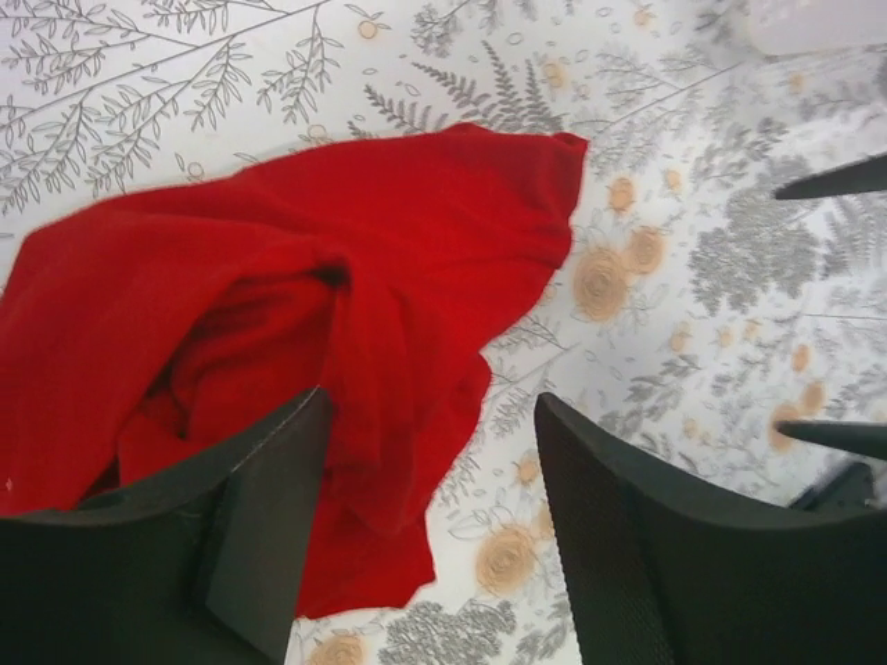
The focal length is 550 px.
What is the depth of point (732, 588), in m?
0.05
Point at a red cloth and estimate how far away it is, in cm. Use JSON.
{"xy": [355, 269], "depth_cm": 15.8}
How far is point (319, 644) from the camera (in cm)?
26.8
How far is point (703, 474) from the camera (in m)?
0.38
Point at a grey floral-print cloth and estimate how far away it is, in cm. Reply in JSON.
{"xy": [713, 311], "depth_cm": 37.2}
